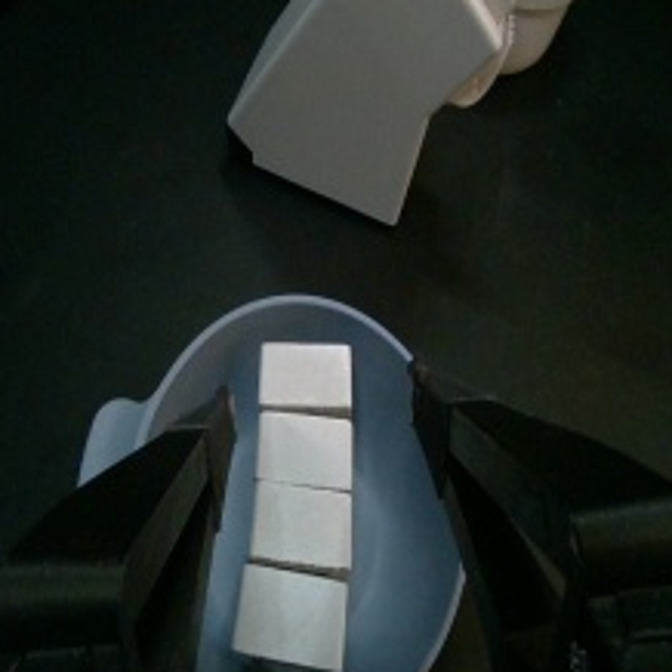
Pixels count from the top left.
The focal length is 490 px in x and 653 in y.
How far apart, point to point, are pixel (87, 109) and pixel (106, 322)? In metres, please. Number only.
0.121
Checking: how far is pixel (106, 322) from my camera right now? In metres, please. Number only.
0.248
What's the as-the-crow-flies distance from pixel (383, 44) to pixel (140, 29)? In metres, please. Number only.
0.196
